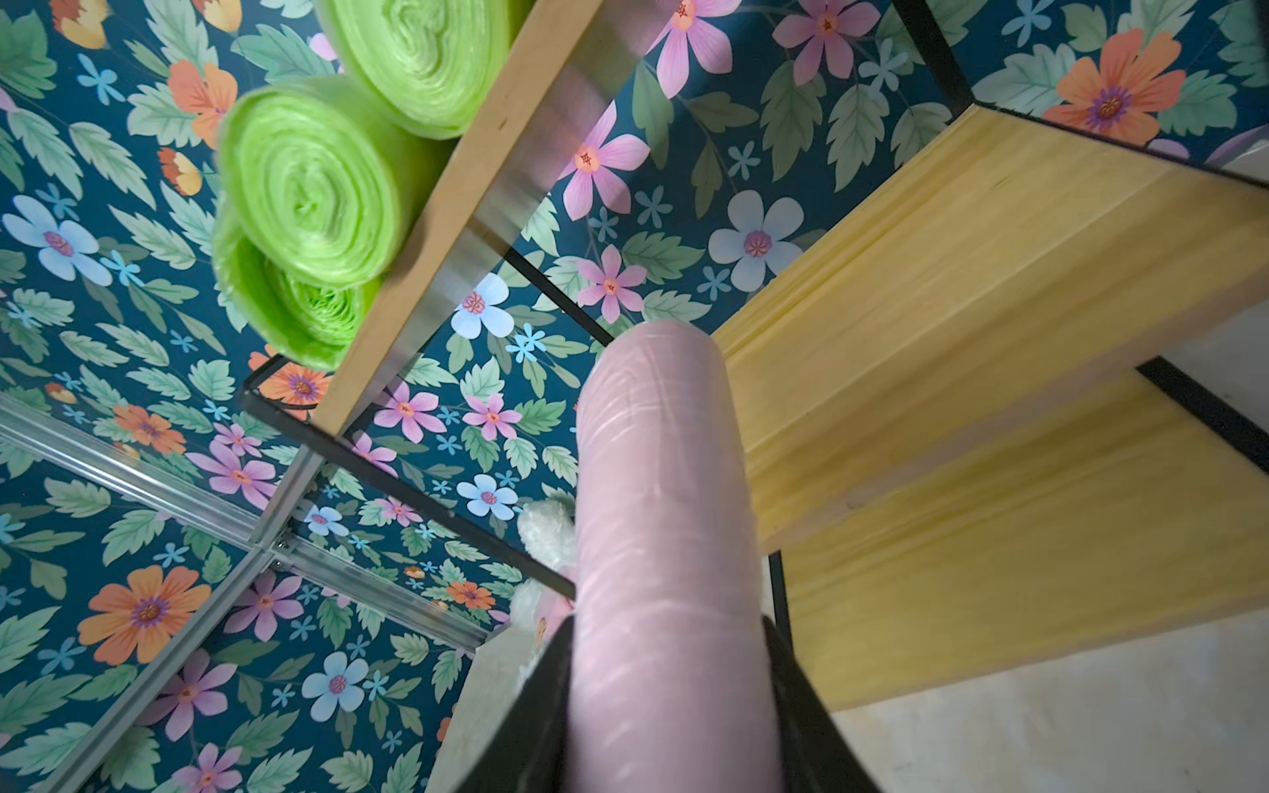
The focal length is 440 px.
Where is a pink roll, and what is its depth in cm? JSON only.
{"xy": [661, 493], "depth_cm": 9.1}
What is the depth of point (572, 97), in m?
0.130
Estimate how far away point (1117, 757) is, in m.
0.201
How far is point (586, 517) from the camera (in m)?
0.099
